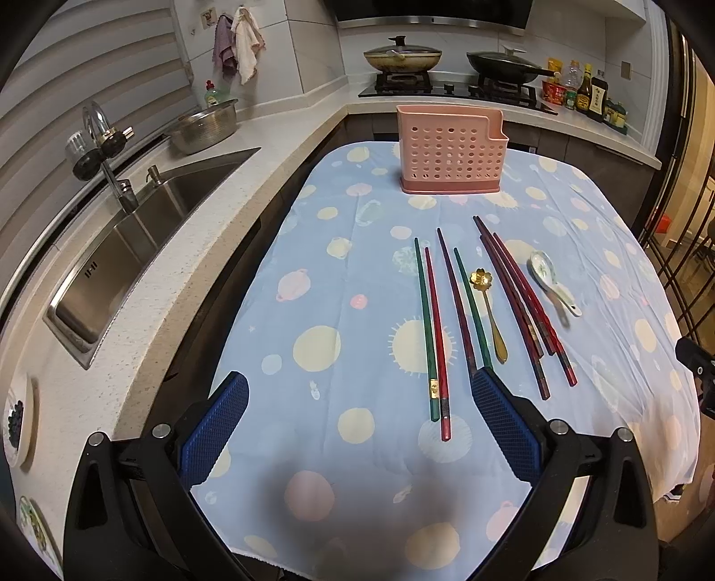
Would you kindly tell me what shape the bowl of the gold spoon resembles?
A flower

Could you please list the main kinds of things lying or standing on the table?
Chopsticks, two spoons, a pink basket

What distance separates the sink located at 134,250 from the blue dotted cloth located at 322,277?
Roughly 632mm.

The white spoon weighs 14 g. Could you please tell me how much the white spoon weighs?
14 g

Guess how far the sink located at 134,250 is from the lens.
Roughly 575mm.

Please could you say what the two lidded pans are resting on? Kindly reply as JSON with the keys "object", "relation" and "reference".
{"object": "two lidded pans", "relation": "on", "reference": "stove"}

